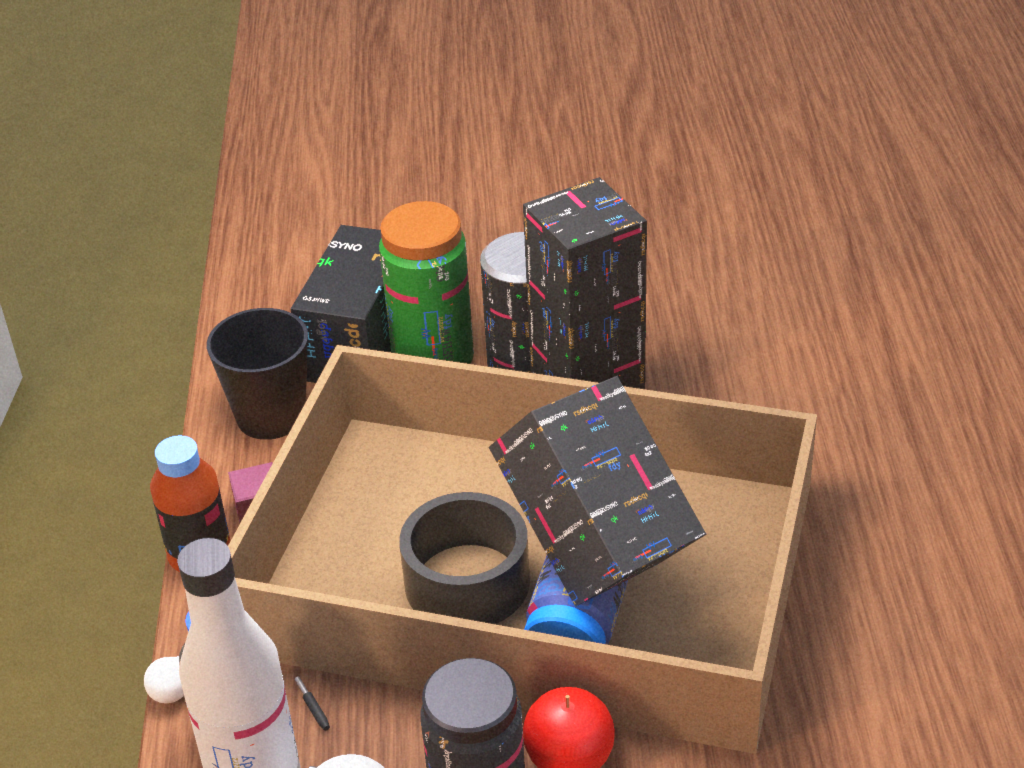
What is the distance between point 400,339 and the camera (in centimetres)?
141.1

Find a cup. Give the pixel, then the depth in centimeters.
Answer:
[268, 389], 134.7 centimeters

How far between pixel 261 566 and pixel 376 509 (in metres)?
0.113

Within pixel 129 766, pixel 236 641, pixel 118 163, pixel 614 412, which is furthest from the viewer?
pixel 118 163

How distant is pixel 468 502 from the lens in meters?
1.259

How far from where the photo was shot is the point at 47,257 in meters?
2.918

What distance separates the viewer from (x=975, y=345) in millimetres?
1444

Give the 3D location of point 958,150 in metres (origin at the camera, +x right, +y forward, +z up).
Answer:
(0.434, 1.666, 0.227)

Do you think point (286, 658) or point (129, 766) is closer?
point (286, 658)

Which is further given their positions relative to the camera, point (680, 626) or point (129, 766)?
point (129, 766)

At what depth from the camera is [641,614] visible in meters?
1.229

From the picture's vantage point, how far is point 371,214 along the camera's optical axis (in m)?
1.626

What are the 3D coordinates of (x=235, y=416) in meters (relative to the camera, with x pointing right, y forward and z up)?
(-0.224, 1.389, -0.026)

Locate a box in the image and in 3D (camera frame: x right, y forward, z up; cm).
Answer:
(586, 285), at (5.5, 127.4, 7.3)

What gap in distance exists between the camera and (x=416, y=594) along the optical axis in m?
1.223

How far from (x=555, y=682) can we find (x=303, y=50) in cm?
95.1

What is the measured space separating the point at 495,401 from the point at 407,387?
7.3cm

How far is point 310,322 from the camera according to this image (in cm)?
139.8

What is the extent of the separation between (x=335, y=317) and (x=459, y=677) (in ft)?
1.334
